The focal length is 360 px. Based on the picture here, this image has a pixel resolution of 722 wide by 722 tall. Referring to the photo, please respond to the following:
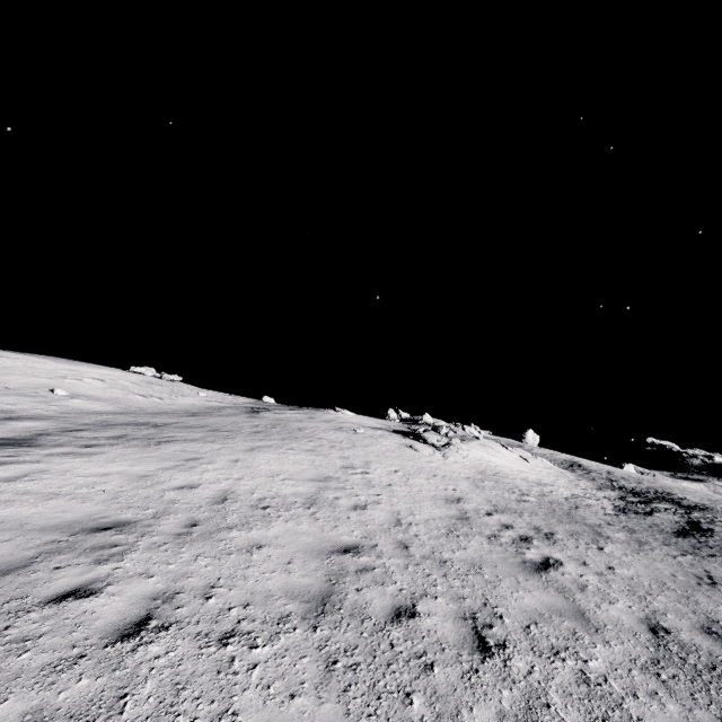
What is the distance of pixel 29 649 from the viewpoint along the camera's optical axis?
138 inches

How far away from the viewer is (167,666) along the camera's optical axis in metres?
3.54

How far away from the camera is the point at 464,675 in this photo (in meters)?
4.02

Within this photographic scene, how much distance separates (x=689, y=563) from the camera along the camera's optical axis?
8969 millimetres

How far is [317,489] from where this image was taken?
9.90 m

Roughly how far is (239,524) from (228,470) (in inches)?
124

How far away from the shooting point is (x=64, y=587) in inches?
176

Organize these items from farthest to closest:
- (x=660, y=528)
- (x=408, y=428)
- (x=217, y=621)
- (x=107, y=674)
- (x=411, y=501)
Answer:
(x=408, y=428), (x=660, y=528), (x=411, y=501), (x=217, y=621), (x=107, y=674)

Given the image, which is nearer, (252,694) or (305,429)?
(252,694)

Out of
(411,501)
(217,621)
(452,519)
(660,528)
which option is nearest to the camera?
(217,621)

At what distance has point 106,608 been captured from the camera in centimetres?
420

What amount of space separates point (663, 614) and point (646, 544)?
505cm

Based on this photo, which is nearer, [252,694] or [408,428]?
[252,694]

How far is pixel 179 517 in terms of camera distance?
697 cm

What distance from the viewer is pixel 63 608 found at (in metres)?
4.11

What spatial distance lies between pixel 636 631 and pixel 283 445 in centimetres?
1068

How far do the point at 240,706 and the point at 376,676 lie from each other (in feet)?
4.55

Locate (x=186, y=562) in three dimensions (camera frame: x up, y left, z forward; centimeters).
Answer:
(-302, 262, 542)

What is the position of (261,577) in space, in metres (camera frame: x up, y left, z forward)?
(-3.21, 1.48, 5.36)

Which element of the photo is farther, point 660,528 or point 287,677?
point 660,528

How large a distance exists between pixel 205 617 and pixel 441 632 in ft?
9.75

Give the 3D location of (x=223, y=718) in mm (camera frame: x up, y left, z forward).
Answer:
(-3077, 1181, 3111)

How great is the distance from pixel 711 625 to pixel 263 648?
7256mm
